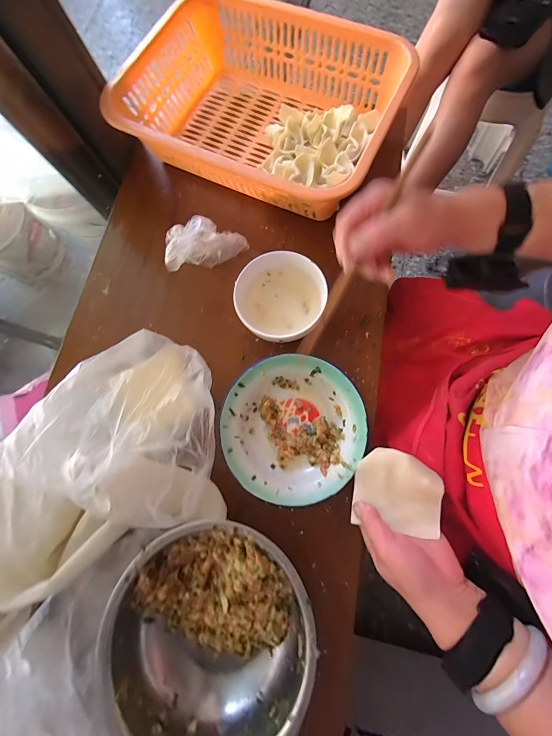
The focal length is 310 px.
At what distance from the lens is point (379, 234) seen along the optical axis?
0.809 ft

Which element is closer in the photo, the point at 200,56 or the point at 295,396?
the point at 295,396

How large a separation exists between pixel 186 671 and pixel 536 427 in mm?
408

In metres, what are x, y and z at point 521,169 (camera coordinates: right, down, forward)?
(0.957, -0.773, 1.074)

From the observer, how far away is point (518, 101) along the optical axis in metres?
0.626

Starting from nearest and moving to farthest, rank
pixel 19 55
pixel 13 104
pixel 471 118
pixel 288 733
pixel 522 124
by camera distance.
1. pixel 288 733
2. pixel 19 55
3. pixel 13 104
4. pixel 471 118
5. pixel 522 124

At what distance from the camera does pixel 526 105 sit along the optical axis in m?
0.638

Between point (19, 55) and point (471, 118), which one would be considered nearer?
point (19, 55)

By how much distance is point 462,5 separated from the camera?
0.448m

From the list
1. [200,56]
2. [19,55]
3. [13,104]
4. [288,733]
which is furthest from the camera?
[200,56]

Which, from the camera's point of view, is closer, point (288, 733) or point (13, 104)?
point (288, 733)

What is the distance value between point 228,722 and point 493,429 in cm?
37.6

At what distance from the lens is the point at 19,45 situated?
37.0 cm

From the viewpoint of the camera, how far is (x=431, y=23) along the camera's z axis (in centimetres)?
46.4

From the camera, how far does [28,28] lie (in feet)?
1.187

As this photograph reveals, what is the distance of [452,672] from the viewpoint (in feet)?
0.888

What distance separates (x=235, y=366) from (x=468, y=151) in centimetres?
132.0

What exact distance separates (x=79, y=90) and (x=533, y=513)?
0.691 metres

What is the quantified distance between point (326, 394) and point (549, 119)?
1.653 metres

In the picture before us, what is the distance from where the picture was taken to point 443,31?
461 millimetres

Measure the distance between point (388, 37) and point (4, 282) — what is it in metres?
1.439

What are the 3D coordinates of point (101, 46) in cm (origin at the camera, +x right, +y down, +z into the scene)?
(-81.7, -153.2, 143.2)

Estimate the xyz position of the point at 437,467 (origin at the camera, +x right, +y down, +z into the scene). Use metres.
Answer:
(0.187, 0.110, 0.354)
